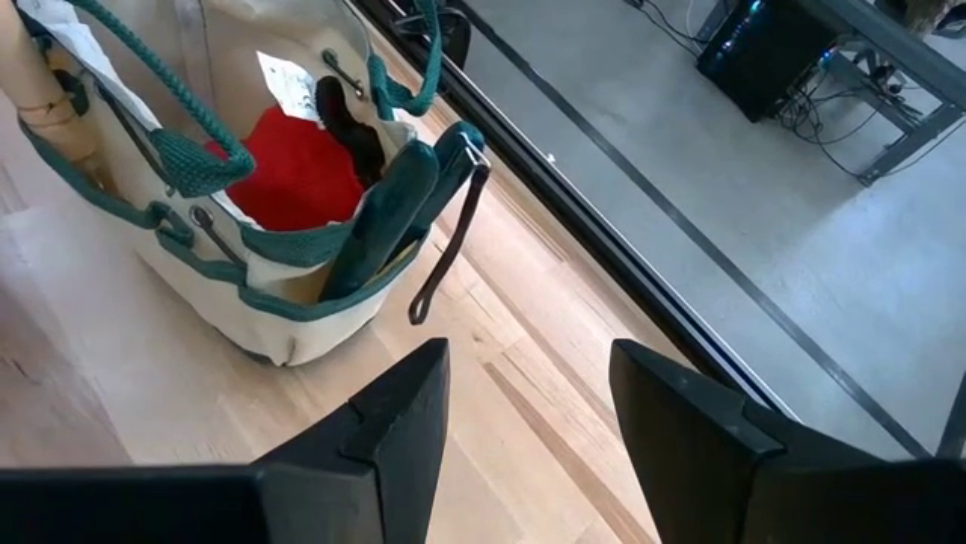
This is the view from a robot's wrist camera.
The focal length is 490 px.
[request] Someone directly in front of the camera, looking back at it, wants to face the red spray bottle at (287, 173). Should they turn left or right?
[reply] right
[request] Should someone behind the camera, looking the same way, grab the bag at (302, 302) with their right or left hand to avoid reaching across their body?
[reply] left
